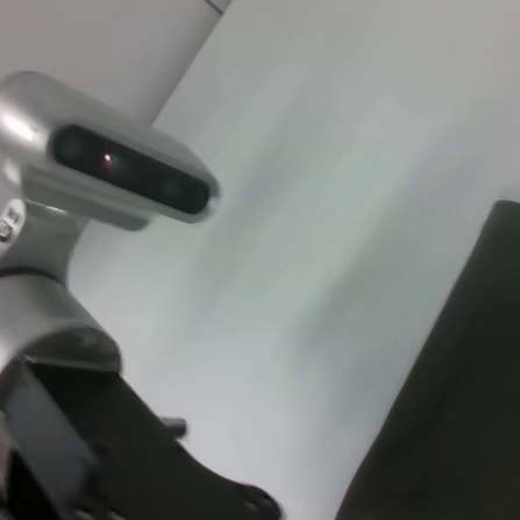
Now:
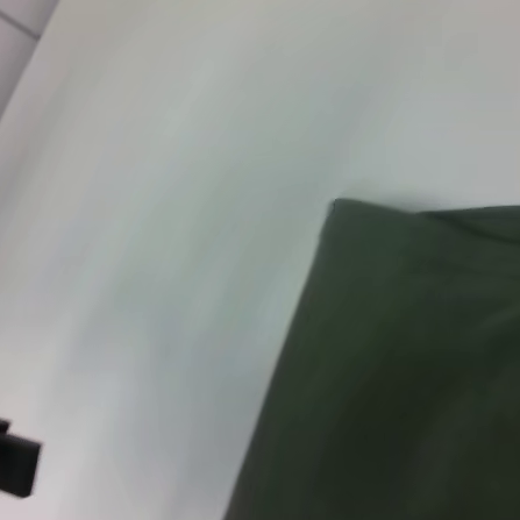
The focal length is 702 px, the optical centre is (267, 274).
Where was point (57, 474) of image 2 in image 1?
[207, 391]
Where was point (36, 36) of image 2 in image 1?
[220, 11]
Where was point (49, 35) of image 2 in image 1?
[232, 14]
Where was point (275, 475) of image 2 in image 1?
[410, 418]
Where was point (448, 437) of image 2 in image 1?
out of view
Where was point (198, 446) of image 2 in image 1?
[339, 387]
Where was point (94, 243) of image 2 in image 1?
[259, 206]
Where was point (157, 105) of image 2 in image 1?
[332, 94]
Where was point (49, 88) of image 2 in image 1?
[228, 63]
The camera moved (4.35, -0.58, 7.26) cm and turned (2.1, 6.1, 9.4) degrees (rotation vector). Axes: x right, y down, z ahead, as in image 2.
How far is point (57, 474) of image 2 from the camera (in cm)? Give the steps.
Same point in image 1: (207, 391)
Lens distortion: small
Without the rotation = (207, 391) rotated by (-2.1, -6.1, -9.4) degrees = (153, 434)
Parallax in x = 153 - 57 = 96 px
Pixels from centre = 153 - 267 = -114 px
Depth = (focal length * move right - pixels from centre * move ahead) / parallax = (702 * 4.35 - (-114) * 7.26) / 96 = (3053.7 - (-827.64)) / 96 = 3881.34 / 96 = 40.4 cm
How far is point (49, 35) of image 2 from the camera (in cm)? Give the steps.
Same point in image 1: (232, 14)
Lens distortion: small
Without the rotation = (232, 14) rotated by (-2.1, -6.1, -9.4) degrees = (117, 55)
Parallax in x = 117 - 49 = 68 px
Pixels from centre = 117 - 267 = -150 px
Depth = (focal length * move right - pixels from centre * move ahead) / parallax = (702 * 4.35 - (-150) * 7.26) / 68 = (3053.7 - (-1089)) / 68 = 4142.7 / 68 = 60.9 cm
